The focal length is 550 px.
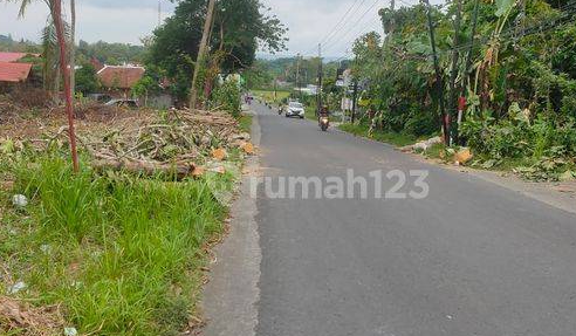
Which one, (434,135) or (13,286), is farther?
(434,135)

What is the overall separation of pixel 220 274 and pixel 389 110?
21.2m

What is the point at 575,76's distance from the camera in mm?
13783

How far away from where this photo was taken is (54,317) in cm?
346

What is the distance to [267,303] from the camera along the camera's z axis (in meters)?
4.41

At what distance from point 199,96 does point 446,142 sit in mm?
17624

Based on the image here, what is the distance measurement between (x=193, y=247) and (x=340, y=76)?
157ft

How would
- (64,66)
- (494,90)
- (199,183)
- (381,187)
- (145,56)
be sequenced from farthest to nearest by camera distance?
(145,56)
(494,90)
(381,187)
(199,183)
(64,66)

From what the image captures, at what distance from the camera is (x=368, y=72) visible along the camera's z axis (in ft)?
82.7

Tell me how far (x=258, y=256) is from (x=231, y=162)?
257 inches

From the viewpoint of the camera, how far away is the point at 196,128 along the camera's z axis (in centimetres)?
1435

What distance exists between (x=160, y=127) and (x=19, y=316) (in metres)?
8.28

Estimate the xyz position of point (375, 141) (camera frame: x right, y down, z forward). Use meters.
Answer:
(3.66, -1.13, 22.86)

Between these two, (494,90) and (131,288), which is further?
(494,90)

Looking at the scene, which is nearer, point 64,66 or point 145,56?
point 64,66

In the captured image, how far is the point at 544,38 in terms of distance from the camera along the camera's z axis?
48.1ft

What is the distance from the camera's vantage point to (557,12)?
14624mm

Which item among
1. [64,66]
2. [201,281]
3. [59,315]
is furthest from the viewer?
[64,66]

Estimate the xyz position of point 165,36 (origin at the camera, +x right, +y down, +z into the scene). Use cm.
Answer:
(-812, -872, 3729)

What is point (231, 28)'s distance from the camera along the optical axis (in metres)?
35.7

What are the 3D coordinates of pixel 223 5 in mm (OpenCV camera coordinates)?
(-4101, -10331, 35430)

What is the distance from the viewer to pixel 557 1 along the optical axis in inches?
741

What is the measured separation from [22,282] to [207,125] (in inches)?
482
